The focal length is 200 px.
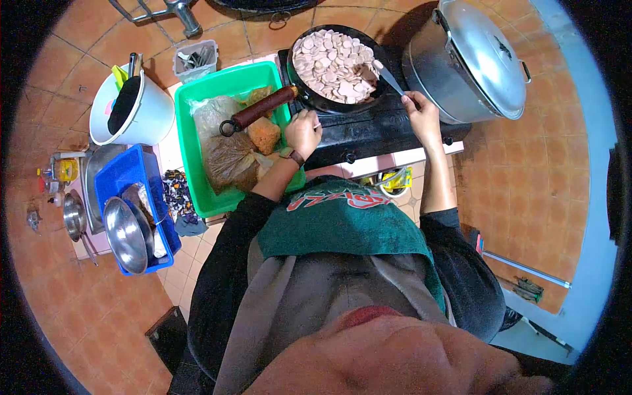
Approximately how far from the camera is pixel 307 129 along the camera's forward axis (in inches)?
16.96

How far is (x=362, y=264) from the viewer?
198mm

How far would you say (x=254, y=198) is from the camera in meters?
0.39

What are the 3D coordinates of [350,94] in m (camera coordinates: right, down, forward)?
(0.086, -0.245, 0.445)

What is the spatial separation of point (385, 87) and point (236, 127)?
1.421 ft

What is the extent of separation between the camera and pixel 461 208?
1745 mm

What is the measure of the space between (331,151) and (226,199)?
0.32 meters

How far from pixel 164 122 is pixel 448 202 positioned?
846 millimetres

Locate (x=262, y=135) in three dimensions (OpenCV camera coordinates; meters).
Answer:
(-0.152, -0.171, 0.549)

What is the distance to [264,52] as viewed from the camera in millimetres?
567

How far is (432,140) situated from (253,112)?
331mm

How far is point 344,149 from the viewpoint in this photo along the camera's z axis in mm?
551

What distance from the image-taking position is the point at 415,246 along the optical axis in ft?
0.66

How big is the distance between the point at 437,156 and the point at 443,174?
0.128 ft

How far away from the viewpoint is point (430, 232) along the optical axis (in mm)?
349

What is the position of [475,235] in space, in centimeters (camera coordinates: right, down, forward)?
(157.4, 39.9, 149.1)

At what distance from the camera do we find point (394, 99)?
1.695 ft

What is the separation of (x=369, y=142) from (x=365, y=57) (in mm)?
246
